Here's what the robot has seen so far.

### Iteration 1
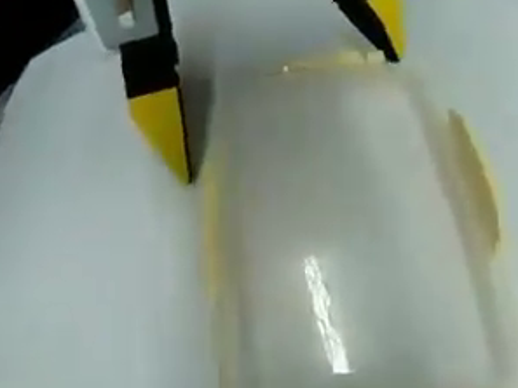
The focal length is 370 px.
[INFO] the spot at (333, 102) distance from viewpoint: 18.5 cm
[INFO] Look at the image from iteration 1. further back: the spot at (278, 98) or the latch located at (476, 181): the spot at (278, 98)

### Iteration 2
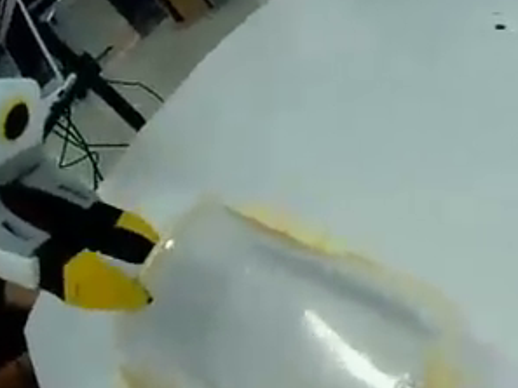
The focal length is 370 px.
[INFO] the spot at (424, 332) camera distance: 16.7 cm
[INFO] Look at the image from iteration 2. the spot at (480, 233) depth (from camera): 18.4 cm
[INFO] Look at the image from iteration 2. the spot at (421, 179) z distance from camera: 23.1 cm

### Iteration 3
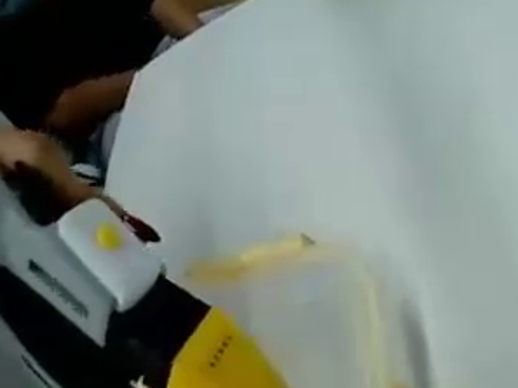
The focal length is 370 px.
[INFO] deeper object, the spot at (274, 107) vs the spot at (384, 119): the spot at (274, 107)
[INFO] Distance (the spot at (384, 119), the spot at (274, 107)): 9.8 cm
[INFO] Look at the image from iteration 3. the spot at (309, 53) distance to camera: 31.5 cm
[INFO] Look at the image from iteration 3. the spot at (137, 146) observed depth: 40.1 cm
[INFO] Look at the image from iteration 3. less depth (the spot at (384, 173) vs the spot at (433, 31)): the spot at (384, 173)
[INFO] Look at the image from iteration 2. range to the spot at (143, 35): 538.8 cm
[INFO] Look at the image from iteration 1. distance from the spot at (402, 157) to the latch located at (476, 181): 3.7 cm
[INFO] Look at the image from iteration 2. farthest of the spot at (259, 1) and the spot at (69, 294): the spot at (259, 1)
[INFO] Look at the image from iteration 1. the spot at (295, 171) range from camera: 16.5 cm
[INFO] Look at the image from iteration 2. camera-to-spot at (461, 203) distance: 20.3 cm
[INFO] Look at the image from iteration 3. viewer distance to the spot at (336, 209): 22.3 cm
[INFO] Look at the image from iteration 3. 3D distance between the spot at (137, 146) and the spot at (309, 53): 21.2 cm
